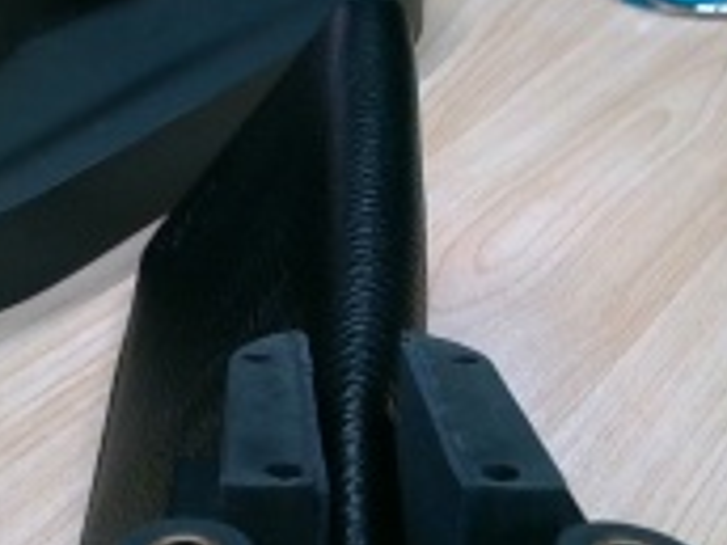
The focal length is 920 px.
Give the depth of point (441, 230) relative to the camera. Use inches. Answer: roughly 10.8 inches
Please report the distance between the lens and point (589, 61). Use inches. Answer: roughly 13.9 inches
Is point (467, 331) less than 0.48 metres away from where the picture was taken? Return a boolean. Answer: true
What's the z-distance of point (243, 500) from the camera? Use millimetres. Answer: roughly 75 millimetres
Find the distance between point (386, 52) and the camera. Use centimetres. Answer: roughly 19.5 centimetres
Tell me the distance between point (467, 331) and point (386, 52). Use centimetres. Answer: roughly 7.8 centimetres
